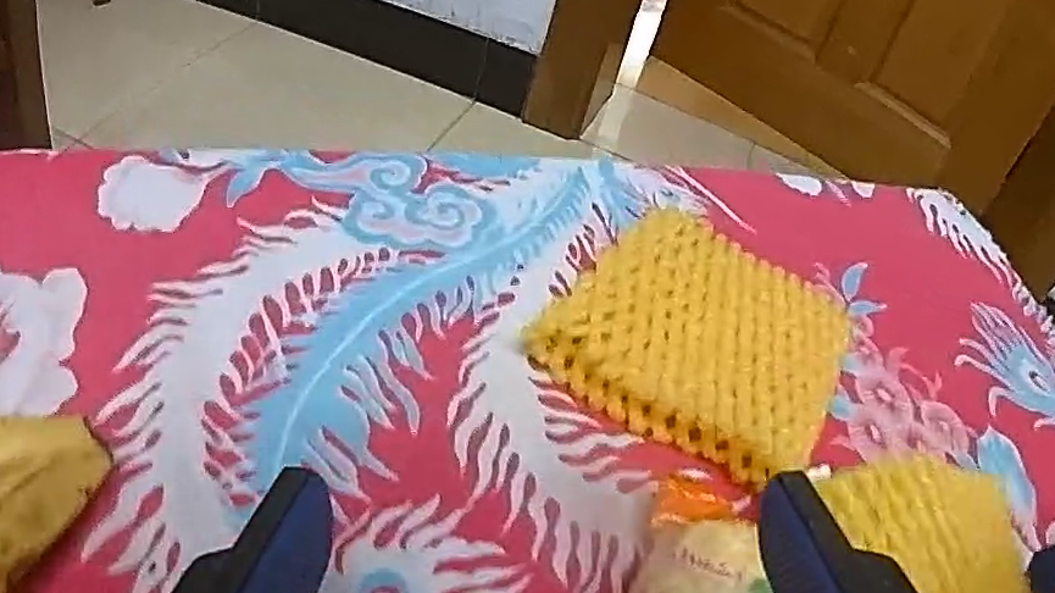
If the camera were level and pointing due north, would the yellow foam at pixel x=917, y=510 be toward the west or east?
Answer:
east
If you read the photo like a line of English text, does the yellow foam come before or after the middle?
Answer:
after
